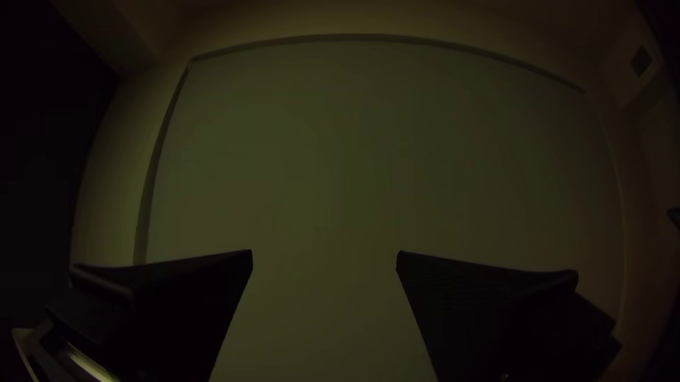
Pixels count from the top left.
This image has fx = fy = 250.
| relative depth the spot at pixel (490,235) wrt the spot at pixel (451,351) | 43.4 centimeters |
| relative depth the spot at pixel (170,59) wrt the spot at pixel (224,209) | 23.2 centimeters |
| relative depth the spot at pixel (185,69) wrt the spot at pixel (515,131) | 21.1 centimeters |
| the spot at pixel (346,98) camera depth | 63.3 centimeters |
